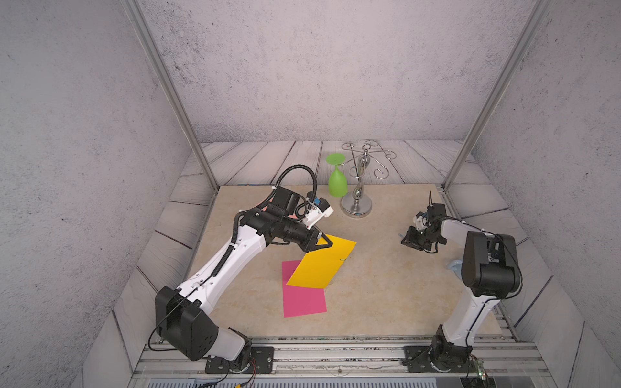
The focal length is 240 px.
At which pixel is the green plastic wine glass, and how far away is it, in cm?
(337, 187), 101.6 cm
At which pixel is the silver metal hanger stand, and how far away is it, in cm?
(370, 150), 92.5 cm
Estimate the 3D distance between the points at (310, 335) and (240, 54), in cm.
97.0
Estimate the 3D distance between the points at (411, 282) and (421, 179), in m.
0.572
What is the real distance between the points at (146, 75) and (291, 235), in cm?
71.3
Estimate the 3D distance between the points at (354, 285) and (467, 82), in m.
0.852
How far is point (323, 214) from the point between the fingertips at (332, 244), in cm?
10.7
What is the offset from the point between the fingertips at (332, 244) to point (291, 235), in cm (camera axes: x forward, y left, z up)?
-8.6, 10.9, 3.9
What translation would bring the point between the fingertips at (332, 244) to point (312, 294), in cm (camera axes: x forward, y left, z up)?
17.1, 6.1, -20.8
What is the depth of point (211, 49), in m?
0.811
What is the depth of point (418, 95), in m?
0.933
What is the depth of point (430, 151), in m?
1.130
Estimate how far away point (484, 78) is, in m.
0.880
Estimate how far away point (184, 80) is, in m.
0.881
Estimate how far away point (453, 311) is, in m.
0.633
